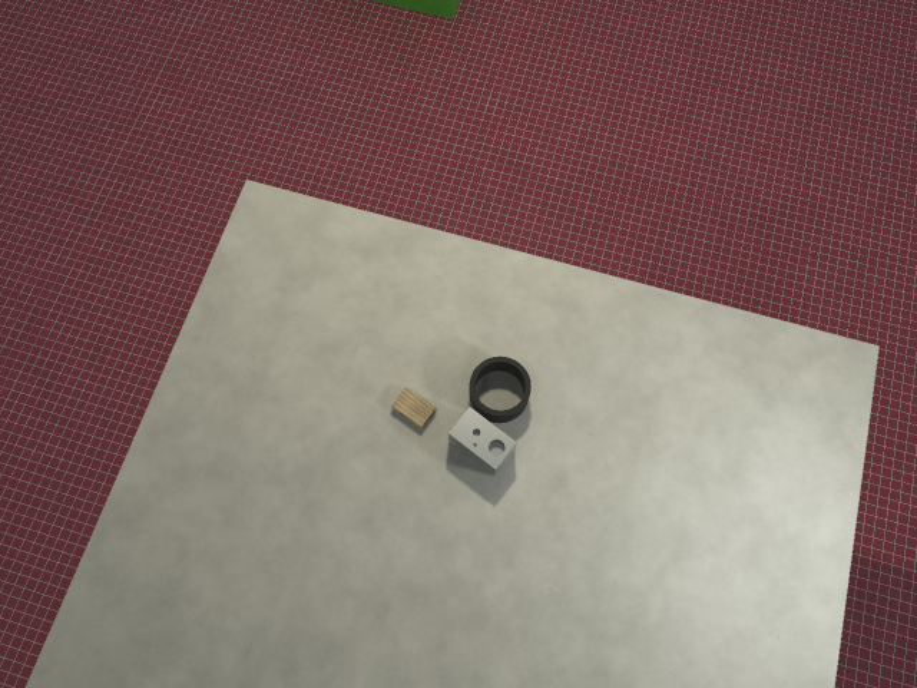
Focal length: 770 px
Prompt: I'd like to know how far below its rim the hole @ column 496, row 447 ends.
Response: 1.3 centimetres

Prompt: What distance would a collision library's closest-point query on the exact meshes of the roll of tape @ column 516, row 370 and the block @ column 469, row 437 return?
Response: 0.9 centimetres

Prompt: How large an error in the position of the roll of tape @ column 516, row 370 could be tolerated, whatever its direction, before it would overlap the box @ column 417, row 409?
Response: 5.4 centimetres

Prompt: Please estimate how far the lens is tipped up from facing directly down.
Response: 19 deg

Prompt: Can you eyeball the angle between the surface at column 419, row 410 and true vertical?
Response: 90 deg

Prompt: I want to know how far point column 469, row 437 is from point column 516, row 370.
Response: 13.3 centimetres

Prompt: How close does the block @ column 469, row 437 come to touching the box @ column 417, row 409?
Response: 4.4 centimetres

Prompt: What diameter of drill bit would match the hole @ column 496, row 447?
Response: 2.4 centimetres

